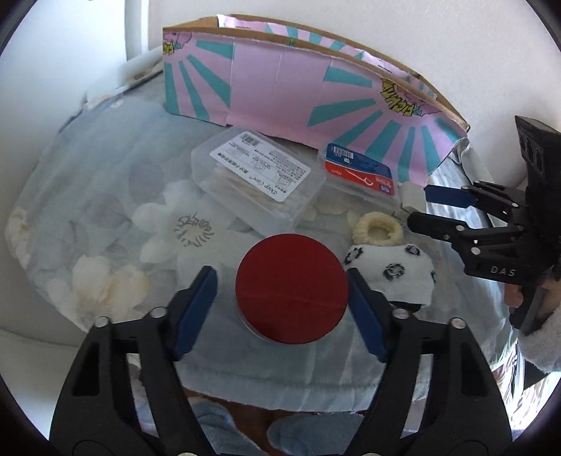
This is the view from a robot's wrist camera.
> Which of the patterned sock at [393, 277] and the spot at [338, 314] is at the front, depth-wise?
spot at [338, 314]
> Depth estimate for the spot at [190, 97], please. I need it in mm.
171
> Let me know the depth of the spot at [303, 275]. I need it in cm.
9.3
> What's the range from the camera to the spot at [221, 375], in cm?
8.8
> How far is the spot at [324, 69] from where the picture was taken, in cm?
12.7
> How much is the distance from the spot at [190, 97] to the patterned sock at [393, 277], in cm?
22.4
